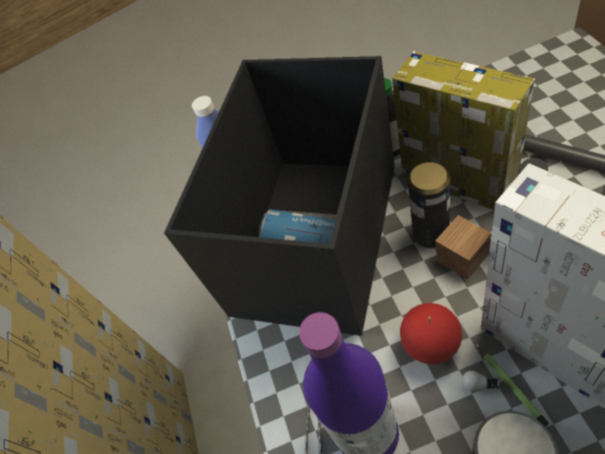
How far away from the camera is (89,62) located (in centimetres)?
250.1

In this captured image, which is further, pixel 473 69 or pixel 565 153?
pixel 565 153

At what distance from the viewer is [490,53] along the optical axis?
192.5 cm

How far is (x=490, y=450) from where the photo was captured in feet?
1.84

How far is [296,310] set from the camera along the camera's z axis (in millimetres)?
688

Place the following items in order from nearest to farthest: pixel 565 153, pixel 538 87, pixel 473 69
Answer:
pixel 473 69 < pixel 565 153 < pixel 538 87

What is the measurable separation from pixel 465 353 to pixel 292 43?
1.85 metres

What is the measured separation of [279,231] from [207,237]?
14.1 centimetres

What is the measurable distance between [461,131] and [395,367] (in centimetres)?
31.7

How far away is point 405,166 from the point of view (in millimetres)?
818

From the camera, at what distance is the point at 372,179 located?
69.5 centimetres

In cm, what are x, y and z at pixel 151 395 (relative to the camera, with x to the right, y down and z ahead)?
(-33.9, 38.0, 118.0)

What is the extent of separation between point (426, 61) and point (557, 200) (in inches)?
12.34

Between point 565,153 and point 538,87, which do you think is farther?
point 538,87

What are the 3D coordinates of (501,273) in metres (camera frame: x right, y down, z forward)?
(0.205, 0.048, 0.540)

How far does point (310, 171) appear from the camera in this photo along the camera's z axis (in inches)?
35.13

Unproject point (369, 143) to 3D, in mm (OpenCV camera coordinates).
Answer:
(83, -104, 655)

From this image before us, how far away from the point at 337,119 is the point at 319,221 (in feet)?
0.60

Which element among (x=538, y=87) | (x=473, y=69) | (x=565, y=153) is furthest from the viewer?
(x=538, y=87)

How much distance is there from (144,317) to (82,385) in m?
0.70

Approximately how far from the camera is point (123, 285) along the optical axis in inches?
66.44

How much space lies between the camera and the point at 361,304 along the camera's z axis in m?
0.69

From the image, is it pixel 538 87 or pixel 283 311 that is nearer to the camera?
pixel 283 311
